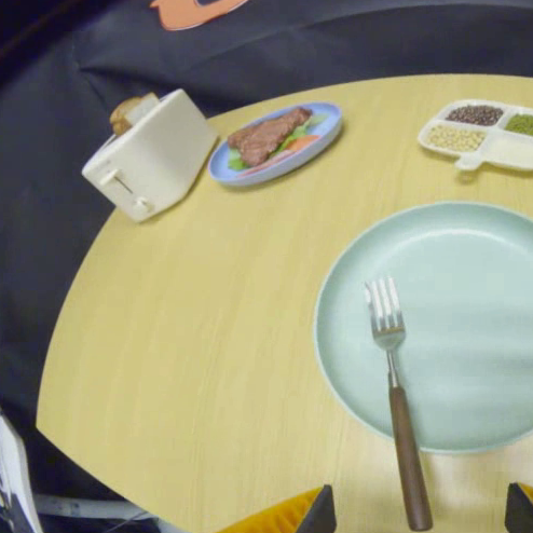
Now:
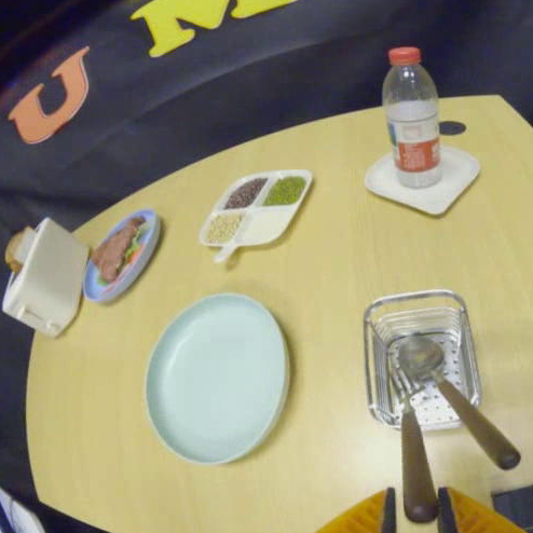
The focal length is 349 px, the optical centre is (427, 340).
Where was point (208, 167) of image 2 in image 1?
[397, 86]
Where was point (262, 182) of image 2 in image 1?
[496, 111]
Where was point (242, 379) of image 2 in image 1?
[501, 324]
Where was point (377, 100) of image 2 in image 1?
out of view
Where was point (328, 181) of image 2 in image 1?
out of view
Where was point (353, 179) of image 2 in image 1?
out of view
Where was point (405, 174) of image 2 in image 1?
out of view
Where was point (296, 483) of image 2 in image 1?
out of view
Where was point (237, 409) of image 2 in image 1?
[488, 366]
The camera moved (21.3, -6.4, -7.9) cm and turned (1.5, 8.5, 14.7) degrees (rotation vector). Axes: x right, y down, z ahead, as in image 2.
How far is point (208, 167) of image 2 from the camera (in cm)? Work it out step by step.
Match in image 1: (397, 86)
Lens distortion: too large to triangulate
Estimated depth ≈ 53.7 cm
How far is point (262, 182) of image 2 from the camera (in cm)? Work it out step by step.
Match in image 1: (496, 111)
Lens distortion: too large to triangulate
Estimated depth ≈ 45.6 cm
